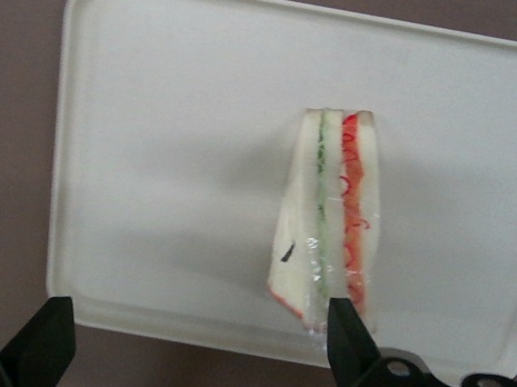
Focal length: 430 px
the sandwich real width - 0.074 m.
the sandwich long side - 0.152 m.
camera range to the sandwich - 0.292 m.
